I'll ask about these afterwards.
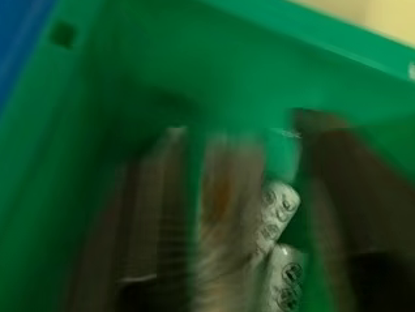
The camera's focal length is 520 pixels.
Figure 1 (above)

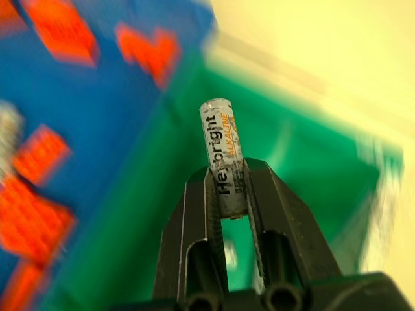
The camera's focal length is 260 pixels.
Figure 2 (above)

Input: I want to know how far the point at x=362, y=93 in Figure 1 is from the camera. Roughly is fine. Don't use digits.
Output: one hundred fifty-two millimetres
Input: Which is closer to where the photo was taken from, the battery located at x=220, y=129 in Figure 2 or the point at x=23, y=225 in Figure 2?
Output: the battery located at x=220, y=129 in Figure 2
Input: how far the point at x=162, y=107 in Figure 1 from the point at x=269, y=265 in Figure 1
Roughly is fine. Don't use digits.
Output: seventy-one millimetres
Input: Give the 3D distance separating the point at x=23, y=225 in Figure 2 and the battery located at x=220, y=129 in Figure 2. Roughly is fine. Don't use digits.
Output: one hundred forty-three millimetres
